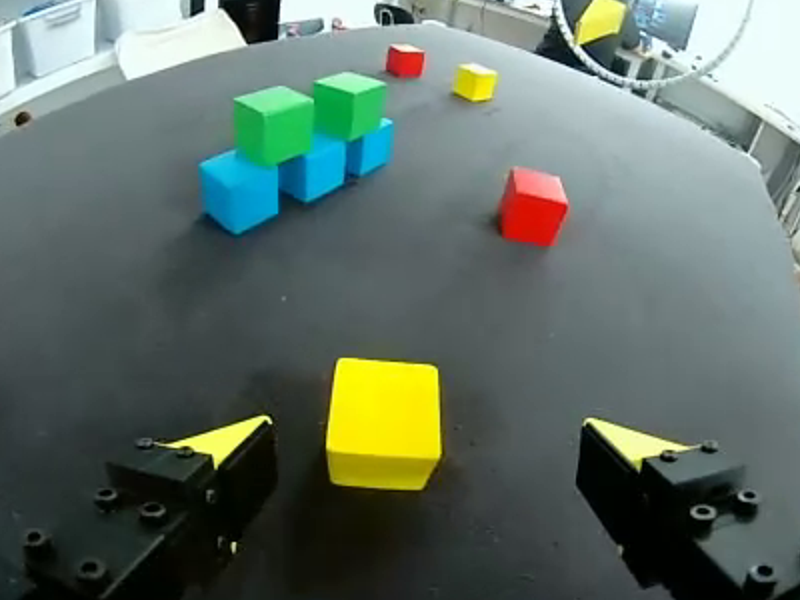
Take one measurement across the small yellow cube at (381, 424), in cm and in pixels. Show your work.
Actual span: about 3.1 cm
Endpoints: (327, 421), (441, 429)
Apparent span = sqrt((441 - 327)^2 + (429 - 421)^2) = 114 px
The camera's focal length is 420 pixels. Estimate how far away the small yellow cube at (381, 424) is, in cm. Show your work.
Depth = focal length * actual span / apparent span = 420 * 3.1 / 114 = 11.4 cm
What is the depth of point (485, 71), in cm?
39.4
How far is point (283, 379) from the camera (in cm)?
14.4
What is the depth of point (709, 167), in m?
0.432
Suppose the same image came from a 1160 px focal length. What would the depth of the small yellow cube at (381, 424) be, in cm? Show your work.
Depth = focal length * actual span / apparent span = 1160 * 3.1 / 114 = 31.5 cm
